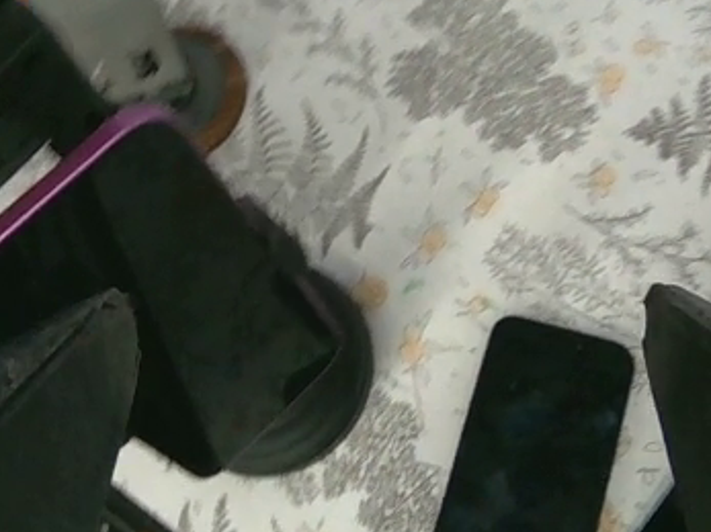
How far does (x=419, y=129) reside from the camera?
49.1 cm

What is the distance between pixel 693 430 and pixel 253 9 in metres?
0.469

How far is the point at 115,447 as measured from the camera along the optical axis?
14.2cm

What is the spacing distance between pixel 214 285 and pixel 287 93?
27.9 centimetres

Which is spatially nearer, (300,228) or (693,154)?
(693,154)

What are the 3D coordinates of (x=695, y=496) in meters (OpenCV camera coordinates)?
(0.048, 0.032, 0.125)

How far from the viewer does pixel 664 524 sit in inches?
15.75

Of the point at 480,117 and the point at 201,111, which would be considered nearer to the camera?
the point at 480,117

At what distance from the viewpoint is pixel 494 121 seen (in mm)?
481

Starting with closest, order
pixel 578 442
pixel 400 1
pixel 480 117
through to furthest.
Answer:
pixel 578 442 < pixel 480 117 < pixel 400 1

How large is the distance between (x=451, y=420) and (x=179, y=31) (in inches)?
11.44

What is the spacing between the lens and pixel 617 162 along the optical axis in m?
0.457

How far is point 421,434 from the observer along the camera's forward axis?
1.464ft

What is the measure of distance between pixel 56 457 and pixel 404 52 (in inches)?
16.63

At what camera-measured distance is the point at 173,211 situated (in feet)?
0.771

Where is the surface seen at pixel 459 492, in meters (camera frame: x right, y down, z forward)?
(0.050, 0.107, 0.428)

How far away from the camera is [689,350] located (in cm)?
12.6

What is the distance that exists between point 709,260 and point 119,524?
32.9 centimetres

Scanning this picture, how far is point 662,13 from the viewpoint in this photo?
47.3 cm

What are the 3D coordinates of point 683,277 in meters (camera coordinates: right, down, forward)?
(0.163, 0.005, 0.434)

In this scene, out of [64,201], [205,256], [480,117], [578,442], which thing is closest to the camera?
[64,201]

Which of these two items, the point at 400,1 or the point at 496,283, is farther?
the point at 400,1

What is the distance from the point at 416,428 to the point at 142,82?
230mm
